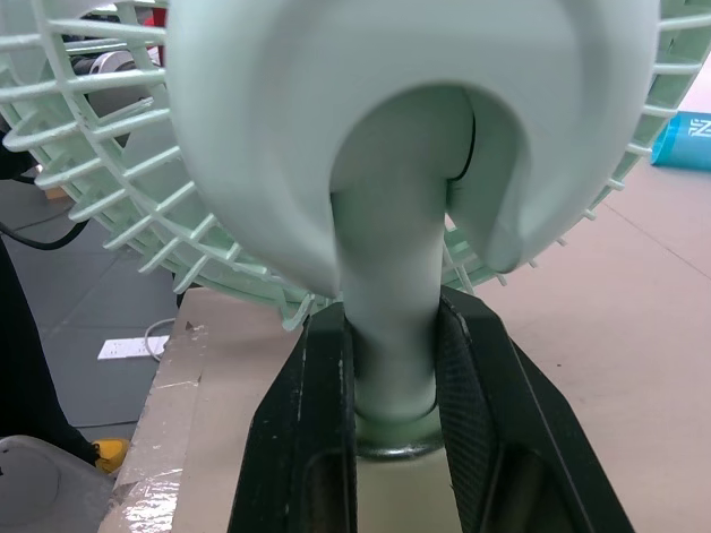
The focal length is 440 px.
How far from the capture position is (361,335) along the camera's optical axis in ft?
0.266

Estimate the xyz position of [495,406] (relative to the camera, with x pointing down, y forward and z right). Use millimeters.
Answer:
(19, 60, 19)

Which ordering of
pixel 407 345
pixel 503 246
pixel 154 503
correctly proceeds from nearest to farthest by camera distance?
1. pixel 503 246
2. pixel 407 345
3. pixel 154 503

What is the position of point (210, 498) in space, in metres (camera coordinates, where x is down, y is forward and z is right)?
(0.095, 0.180, -0.060)

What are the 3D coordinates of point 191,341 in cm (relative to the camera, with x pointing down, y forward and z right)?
(4.6, 26.9, -9.9)

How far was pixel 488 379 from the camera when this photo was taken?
63 millimetres

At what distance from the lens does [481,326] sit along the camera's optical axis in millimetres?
71

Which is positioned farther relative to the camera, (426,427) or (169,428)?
(169,428)

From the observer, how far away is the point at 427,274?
7.5 centimetres

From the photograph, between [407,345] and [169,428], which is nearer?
[407,345]

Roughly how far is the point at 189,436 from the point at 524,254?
0.196 meters

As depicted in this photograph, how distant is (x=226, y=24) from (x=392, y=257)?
0.038 metres

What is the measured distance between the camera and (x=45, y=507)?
0.320 metres

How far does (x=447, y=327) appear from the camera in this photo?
0.078 meters

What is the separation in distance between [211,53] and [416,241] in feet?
0.123

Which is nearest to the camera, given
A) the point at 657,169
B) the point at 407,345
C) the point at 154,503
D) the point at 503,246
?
the point at 503,246

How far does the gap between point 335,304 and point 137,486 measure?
15.9 centimetres

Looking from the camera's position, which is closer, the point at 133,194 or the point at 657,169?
the point at 133,194

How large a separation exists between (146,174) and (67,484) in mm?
372

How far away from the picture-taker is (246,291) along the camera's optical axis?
0.338 ft

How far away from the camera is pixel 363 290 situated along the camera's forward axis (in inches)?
2.93

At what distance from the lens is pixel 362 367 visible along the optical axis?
0.086 m
